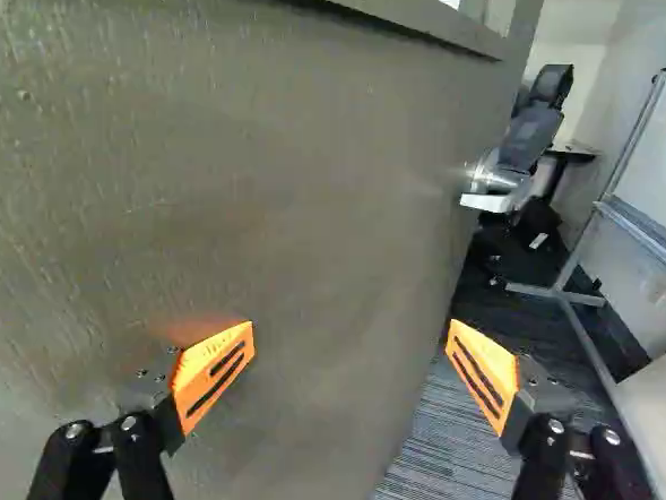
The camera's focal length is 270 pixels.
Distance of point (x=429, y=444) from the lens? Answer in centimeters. 95.9 cm.
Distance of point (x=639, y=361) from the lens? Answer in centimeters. 118.6 cm.
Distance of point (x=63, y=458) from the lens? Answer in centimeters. 8.6 cm.
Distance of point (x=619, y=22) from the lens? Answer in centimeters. 187.6 cm.
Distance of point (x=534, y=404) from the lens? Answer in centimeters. 10.7 cm.
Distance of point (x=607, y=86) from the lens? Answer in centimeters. 194.1 cm.
